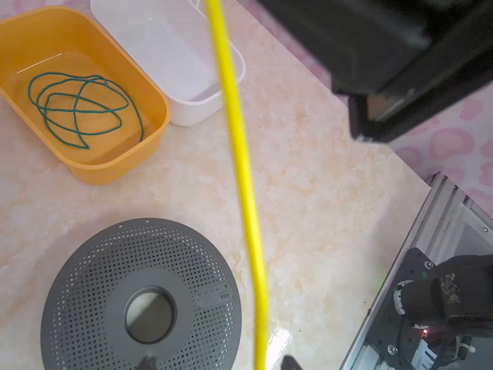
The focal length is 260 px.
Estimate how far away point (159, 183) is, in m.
0.40
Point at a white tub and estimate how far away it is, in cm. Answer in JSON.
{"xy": [153, 20], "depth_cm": 49.4}
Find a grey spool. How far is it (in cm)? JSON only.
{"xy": [145, 254], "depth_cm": 29.3}
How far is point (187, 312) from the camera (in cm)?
28.1
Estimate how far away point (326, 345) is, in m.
0.38
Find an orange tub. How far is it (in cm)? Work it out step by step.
Pixel: (49, 39)
Opposite edges: (29, 126), (117, 44)
Size in the image = √((117 − 29)² + (126 − 44)²) = 120 px
Physical size ≈ 16.7 cm
Distance from the camera = focal length × physical size / size in the image = 260 × 16.7 / 120 = 36.2 cm
